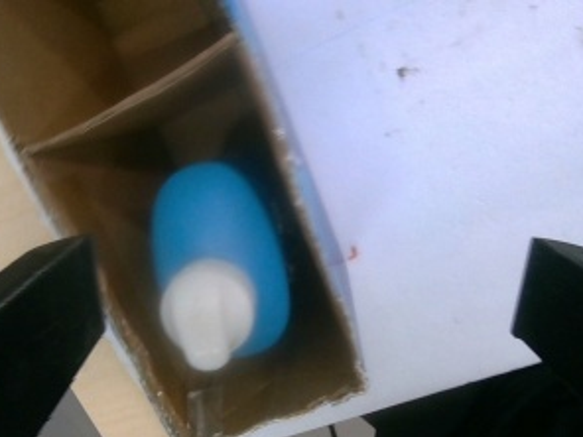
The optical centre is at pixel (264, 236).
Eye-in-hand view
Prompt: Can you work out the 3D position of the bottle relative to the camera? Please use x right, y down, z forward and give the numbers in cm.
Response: [-1.8, 0.3, 16.2]

